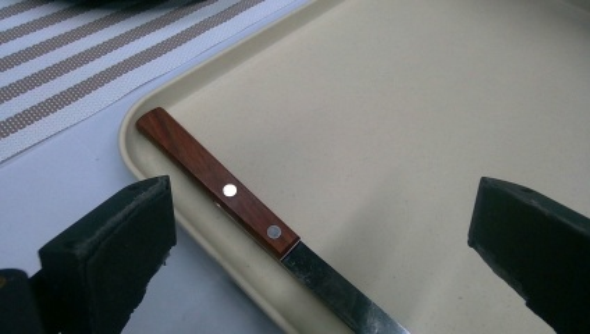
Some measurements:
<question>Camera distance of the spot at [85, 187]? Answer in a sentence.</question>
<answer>Relative to the camera, the spot at [85, 187] sits at a depth of 0.142 m.</answer>
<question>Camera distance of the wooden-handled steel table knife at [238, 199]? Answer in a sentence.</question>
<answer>Relative to the camera, the wooden-handled steel table knife at [238, 199] sits at a depth of 0.136 m.</answer>
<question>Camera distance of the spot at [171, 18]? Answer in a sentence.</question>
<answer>Relative to the camera, the spot at [171, 18] sits at a depth of 0.211 m.</answer>
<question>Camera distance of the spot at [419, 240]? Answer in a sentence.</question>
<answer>Relative to the camera, the spot at [419, 240] sits at a depth of 0.146 m.</answer>
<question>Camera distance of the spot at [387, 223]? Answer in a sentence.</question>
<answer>Relative to the camera, the spot at [387, 223] sits at a depth of 0.149 m.</answer>
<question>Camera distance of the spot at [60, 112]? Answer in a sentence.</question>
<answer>Relative to the camera, the spot at [60, 112] sits at a depth of 0.161 m.</answer>
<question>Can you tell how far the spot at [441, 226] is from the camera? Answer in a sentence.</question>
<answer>By my estimate, the spot at [441, 226] is 0.151 m from the camera.</answer>
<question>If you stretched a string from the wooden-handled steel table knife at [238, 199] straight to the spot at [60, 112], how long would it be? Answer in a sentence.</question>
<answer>The segment joining the wooden-handled steel table knife at [238, 199] and the spot at [60, 112] has a length of 0.113 m.</answer>
